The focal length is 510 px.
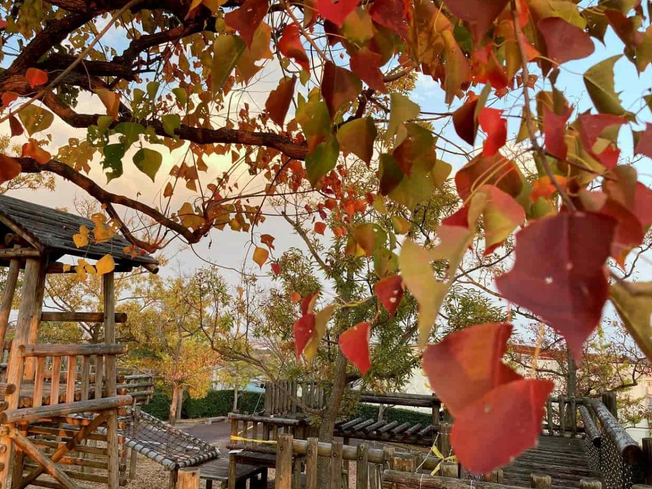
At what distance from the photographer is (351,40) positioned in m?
0.70

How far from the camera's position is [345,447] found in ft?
14.4

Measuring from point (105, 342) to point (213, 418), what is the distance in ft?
45.4

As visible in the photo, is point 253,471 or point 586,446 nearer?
point 586,446

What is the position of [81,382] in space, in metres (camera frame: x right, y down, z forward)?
(-2.70, 1.53, 5.62)

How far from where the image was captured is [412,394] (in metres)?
9.61

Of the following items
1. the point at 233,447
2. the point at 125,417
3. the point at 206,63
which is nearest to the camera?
the point at 206,63

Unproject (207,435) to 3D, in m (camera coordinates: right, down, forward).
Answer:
(-3.59, 5.79, 15.47)

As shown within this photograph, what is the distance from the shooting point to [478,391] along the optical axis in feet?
0.94

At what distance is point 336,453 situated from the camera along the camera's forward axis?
378 centimetres

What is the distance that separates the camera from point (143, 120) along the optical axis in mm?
2839

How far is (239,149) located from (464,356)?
10.9 ft

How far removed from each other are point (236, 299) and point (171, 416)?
30.8 feet

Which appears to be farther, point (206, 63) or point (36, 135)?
point (36, 135)

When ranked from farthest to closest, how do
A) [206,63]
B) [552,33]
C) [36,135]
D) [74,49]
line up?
[36,135] > [74,49] > [206,63] > [552,33]

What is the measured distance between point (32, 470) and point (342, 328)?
475cm

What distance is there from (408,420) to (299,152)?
43.6 feet

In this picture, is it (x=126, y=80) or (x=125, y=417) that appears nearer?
(x=126, y=80)

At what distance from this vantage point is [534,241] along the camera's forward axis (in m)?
0.25

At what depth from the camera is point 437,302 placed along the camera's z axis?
29 cm

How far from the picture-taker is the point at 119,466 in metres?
7.52

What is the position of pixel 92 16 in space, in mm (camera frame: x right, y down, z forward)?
(-1120, -1097, 2450)

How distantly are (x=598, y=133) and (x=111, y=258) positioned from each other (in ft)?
7.72
